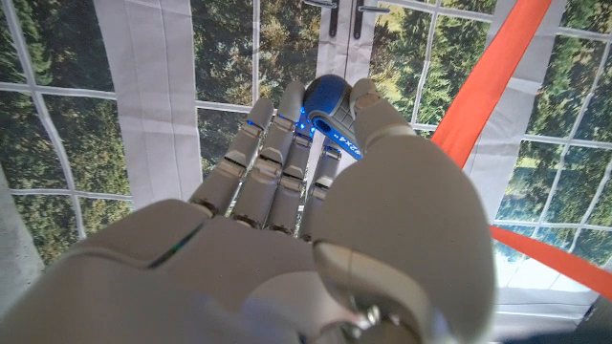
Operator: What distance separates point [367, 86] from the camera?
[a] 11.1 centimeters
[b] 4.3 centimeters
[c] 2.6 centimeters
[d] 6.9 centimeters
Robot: a
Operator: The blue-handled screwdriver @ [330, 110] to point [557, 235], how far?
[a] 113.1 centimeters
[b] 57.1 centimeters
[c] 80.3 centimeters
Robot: c
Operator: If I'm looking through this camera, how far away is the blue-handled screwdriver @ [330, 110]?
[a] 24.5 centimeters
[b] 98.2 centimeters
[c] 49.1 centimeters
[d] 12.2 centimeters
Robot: d
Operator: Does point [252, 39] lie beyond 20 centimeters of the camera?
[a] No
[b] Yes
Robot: b
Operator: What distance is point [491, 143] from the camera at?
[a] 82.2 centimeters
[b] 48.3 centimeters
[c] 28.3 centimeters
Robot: b
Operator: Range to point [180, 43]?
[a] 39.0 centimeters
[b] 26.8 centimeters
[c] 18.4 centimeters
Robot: a
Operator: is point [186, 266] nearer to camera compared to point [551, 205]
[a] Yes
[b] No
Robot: a
